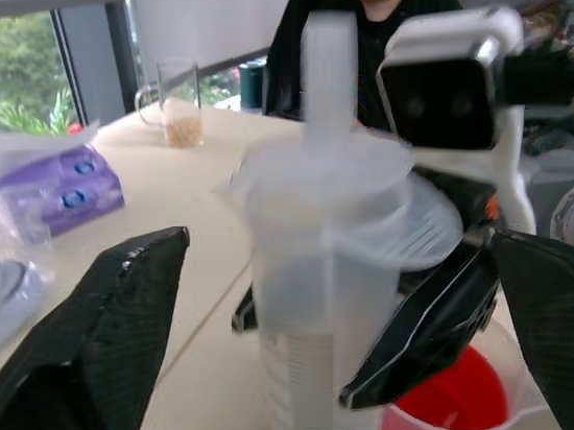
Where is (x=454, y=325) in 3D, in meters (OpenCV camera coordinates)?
(0.043, 0.028, 0.102)

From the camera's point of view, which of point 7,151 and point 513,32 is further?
point 7,151

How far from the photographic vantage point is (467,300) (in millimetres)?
108

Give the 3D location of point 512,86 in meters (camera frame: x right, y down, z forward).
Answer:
(0.074, -0.042, 0.130)

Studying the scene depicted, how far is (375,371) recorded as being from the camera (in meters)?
0.091

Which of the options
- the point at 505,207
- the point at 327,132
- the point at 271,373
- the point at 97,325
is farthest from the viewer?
the point at 505,207

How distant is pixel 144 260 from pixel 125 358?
0.71 inches

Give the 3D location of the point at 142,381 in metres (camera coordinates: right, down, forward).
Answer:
(-0.026, 0.030, 0.073)

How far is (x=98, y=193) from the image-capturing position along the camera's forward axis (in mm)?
451

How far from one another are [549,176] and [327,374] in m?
0.168

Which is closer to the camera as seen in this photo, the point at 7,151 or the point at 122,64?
the point at 7,151

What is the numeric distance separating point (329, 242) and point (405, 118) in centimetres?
8.7

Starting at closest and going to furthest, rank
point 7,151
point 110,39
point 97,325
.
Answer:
point 97,325 → point 7,151 → point 110,39

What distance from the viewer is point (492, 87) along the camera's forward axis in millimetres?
130

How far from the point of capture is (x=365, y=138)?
0.099 metres

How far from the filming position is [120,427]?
66mm

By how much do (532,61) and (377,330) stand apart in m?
0.097

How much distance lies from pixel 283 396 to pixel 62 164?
405 millimetres

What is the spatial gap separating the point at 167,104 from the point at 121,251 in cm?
56.1

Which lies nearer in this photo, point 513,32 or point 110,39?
point 513,32

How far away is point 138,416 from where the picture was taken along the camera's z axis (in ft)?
0.236

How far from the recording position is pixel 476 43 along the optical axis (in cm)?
12.8

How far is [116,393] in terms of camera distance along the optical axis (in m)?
0.065
